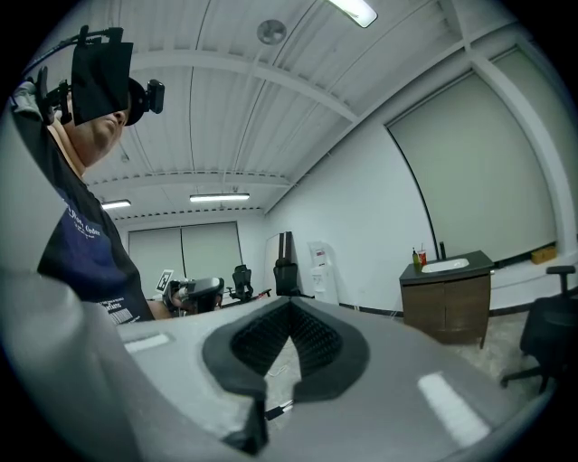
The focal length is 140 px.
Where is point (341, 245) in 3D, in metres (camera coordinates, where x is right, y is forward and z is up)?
(0.844, 2.104, -0.233)

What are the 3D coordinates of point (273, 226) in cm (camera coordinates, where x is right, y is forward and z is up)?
(-48.1, 424.5, 14.1)

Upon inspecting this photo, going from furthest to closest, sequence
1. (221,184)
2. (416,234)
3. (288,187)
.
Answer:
(288,187) → (221,184) → (416,234)

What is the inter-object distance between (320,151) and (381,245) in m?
1.703

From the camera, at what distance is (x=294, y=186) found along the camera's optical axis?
3092 mm

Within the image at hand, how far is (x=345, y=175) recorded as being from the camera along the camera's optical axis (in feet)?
6.240

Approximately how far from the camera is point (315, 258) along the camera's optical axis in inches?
89.02

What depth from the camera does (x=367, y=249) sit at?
170.8 centimetres

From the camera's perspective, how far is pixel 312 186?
256.9cm

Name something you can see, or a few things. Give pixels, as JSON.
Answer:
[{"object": "cabinet", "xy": [448, 297]}]

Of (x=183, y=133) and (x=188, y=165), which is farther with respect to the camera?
(x=188, y=165)

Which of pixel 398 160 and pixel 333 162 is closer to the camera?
pixel 398 160

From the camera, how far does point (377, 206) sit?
1.533 meters

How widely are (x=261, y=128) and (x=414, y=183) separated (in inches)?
77.43

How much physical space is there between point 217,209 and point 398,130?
14.496ft

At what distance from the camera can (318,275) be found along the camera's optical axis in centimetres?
217.3

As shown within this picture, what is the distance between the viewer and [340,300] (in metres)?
2.178

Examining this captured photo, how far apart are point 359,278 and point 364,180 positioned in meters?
1.405
